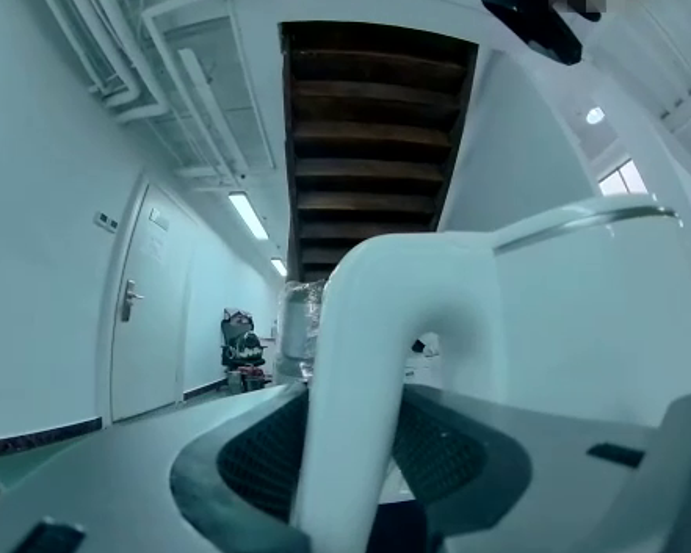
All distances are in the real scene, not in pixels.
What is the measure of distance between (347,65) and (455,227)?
156.6 centimetres

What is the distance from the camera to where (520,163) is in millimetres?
1117

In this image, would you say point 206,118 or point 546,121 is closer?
point 546,121

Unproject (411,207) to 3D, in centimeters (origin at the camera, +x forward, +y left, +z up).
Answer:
(194.3, -56.8, 59.5)

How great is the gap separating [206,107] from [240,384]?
8.403 feet

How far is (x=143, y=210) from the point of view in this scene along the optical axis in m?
1.705

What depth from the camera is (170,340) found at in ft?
7.045

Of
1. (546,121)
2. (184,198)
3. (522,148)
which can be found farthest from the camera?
(184,198)

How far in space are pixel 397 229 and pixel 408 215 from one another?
0.168 meters

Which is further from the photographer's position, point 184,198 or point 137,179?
point 184,198

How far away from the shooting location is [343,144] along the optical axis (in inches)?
62.86

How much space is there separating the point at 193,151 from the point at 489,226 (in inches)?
105.76

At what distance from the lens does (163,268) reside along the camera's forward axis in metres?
2.061

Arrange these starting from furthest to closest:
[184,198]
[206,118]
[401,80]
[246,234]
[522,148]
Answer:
[246,234]
[184,198]
[206,118]
[401,80]
[522,148]

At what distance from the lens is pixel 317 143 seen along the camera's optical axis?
1573mm

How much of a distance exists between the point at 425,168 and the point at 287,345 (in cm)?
165.9

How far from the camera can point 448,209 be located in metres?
2.072

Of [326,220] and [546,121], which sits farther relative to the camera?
[326,220]

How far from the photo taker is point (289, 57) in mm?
1120

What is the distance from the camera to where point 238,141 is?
2044mm

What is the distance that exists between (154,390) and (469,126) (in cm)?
368.5

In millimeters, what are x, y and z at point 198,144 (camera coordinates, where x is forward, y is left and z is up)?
(1795, 1363, 1196)

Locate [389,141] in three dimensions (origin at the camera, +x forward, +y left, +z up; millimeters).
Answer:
(1554, -318, 983)
